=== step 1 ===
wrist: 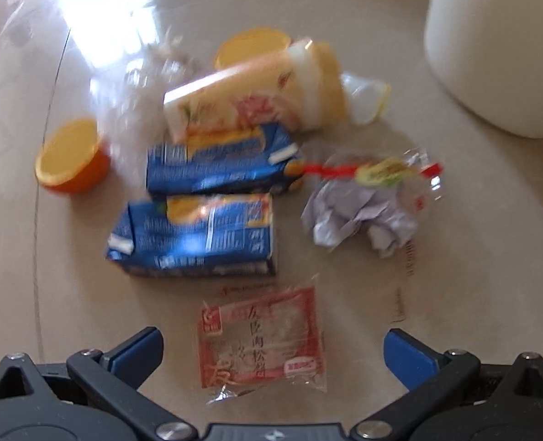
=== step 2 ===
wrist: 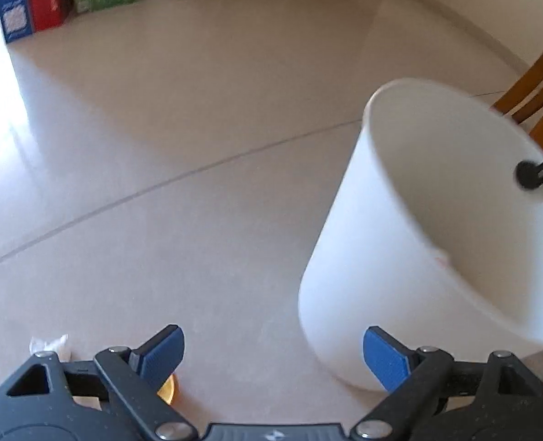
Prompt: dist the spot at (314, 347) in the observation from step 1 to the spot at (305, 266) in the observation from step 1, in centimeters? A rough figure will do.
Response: 5 cm

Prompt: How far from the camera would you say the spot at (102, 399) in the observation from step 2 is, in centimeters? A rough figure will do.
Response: 8 cm

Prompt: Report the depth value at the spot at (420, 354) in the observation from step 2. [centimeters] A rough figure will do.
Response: 9 cm

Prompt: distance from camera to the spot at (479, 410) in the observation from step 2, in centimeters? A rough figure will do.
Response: 5 cm

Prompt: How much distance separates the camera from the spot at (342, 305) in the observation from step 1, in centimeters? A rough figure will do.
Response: 18 cm

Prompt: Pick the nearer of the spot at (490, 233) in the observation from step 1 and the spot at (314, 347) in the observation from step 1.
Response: The spot at (314, 347) in the observation from step 1

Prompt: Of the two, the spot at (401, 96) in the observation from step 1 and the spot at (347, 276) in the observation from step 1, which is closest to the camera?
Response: The spot at (347, 276) in the observation from step 1

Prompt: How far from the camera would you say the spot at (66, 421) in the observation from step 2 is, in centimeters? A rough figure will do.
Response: 5 cm

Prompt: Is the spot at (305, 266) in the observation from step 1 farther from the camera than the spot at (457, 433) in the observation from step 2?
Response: Yes

